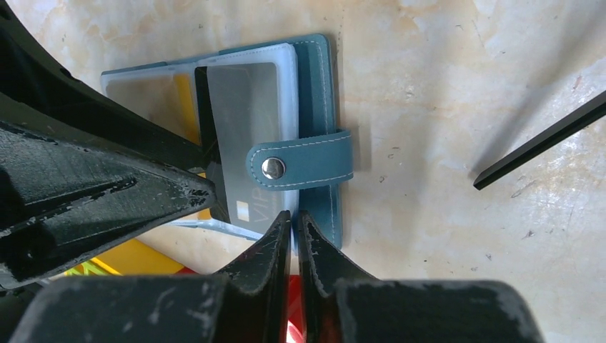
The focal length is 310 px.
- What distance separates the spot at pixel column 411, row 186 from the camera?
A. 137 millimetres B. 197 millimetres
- A
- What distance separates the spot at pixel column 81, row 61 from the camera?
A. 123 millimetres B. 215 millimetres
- B
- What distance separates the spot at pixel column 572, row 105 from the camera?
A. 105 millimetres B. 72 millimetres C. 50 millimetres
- A
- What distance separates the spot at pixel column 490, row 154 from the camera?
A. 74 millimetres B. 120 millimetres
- B
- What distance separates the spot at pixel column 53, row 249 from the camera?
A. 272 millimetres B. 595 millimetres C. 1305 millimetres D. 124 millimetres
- D
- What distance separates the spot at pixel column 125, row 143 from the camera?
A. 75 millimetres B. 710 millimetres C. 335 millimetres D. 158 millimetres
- D
